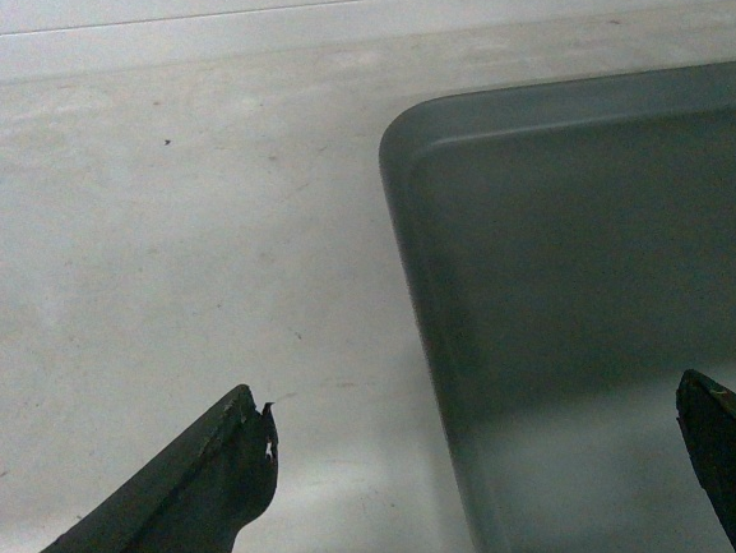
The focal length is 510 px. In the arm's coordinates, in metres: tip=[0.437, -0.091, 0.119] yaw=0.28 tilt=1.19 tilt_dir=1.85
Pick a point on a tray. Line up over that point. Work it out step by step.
Tray: at (612, 258)
Going straight down, the gripper lands at: (450, 465)
Gap right in the image: about 0.062 m
Gap up in the image: about 0.072 m
Image right, in the arm's axes = (cos(yaw), sin(yaw)) = (cos(0.28), sin(0.28)) = (0.961, 0.276)
Image up, in the arm's axes = (-sin(yaw), cos(yaw)) = (-0.276, 0.961)
Move = gap right * image right + gap up * image up = 0.062 * (0.961, 0.276) + 0.072 * (-0.276, 0.961) = (0.040, 0.086) m
Goal = tip + move = (0.437, -0.091) + (0.040, 0.086) = (0.477, -0.005) m
Distance to move = sqrt(0.040^2 + 0.086^2) = 0.095 m
Lined up before moving (within 0.02 m)? 0.095 >= 0.02, so no
